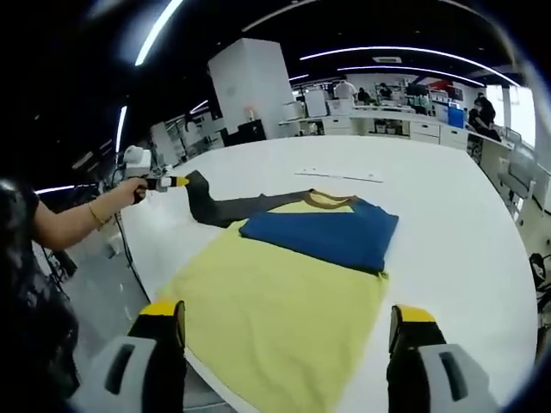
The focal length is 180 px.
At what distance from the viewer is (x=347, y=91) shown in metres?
3.371

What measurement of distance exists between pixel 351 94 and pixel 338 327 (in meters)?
4.867

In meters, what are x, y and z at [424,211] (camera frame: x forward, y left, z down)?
(0.314, -0.306, -0.024)

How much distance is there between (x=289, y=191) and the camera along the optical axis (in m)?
0.512

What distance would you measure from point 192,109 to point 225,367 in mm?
6683

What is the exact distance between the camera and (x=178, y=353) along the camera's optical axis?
0.193 ft

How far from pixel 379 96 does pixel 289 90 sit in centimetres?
342.8

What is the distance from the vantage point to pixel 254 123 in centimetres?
251.7

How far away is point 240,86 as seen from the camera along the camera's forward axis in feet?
7.736

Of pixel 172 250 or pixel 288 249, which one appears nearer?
pixel 288 249

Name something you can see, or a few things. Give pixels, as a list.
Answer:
- wide white table (448, 215)

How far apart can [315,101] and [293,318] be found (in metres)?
2.606

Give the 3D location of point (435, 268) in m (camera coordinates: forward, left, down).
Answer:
(0.207, -0.237, 0.072)

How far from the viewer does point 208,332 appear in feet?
0.711

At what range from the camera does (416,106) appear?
346.2cm

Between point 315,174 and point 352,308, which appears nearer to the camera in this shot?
point 352,308

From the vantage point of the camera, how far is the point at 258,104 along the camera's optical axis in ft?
8.015
